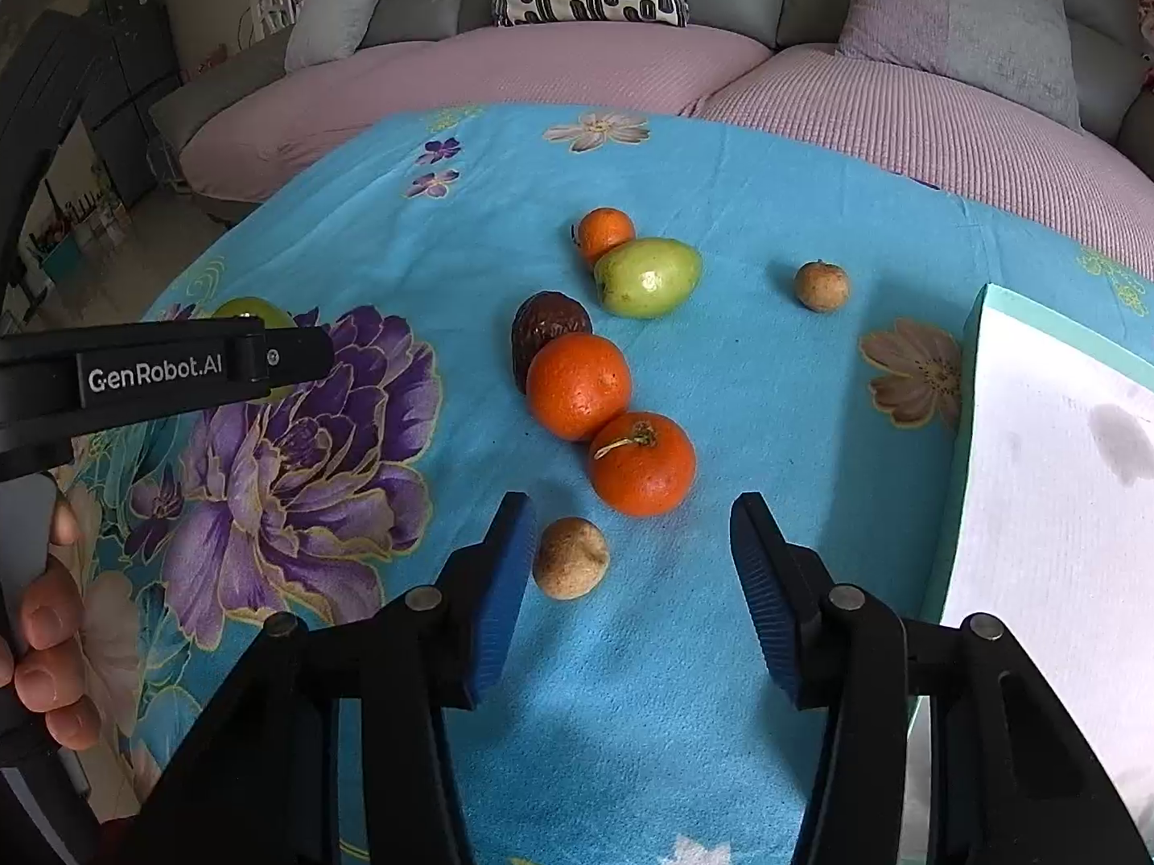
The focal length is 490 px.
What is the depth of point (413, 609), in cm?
7.2
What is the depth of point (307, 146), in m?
0.640
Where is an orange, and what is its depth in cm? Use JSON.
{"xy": [641, 465], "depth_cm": 15.0}
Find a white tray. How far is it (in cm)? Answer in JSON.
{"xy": [974, 389], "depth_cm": 14.7}
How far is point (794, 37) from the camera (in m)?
0.719
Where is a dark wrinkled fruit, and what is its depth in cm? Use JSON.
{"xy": [547, 328], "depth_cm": 19.0}
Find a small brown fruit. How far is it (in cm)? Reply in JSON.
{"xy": [822, 286], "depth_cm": 21.0}
